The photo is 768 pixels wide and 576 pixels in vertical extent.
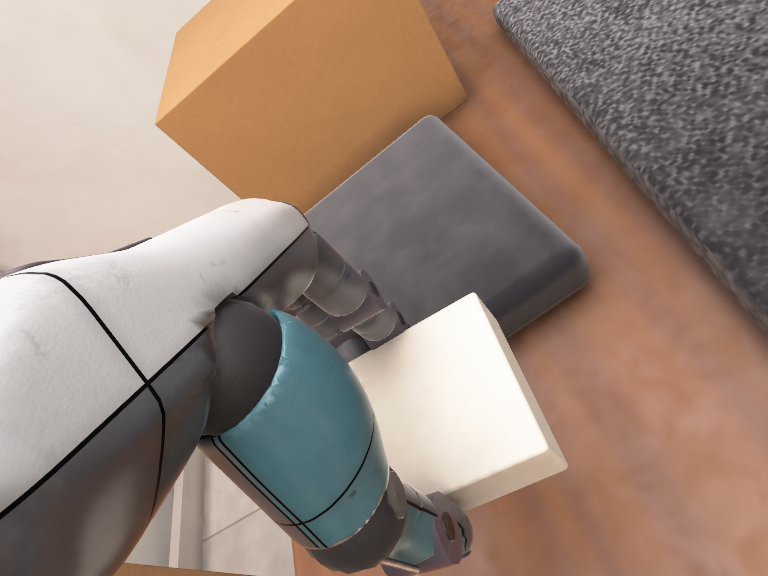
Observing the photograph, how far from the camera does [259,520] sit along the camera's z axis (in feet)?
4.422

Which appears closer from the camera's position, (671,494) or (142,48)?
(671,494)

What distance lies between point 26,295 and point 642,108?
0.448m

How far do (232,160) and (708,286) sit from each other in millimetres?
513

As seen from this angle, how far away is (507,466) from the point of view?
0.164m

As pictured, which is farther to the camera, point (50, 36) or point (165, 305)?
point (50, 36)

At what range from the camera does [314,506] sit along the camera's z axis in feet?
0.338

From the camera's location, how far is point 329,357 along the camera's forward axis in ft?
0.347

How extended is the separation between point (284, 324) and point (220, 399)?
0.021m

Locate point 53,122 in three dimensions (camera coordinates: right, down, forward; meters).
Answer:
(-0.910, -0.456, 1.237)

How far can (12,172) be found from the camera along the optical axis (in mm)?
1296

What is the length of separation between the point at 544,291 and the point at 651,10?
32.4 cm

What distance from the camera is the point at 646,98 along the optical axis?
0.389 m

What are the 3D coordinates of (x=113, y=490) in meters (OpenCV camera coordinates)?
(-0.040, 0.030, 0.066)

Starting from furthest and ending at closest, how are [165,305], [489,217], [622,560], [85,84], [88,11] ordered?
[85,84] > [88,11] > [489,217] > [622,560] > [165,305]

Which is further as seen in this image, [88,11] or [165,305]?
[88,11]

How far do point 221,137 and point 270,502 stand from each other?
52.5cm

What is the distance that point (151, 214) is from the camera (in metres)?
1.492

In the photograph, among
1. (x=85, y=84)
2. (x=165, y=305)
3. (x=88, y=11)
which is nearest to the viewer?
(x=165, y=305)

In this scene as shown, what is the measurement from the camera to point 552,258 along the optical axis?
34.0 cm

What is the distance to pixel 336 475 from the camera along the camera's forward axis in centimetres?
10.3

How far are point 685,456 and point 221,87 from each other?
0.544m

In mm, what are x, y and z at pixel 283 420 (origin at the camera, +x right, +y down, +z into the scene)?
(-21, 28, 94)
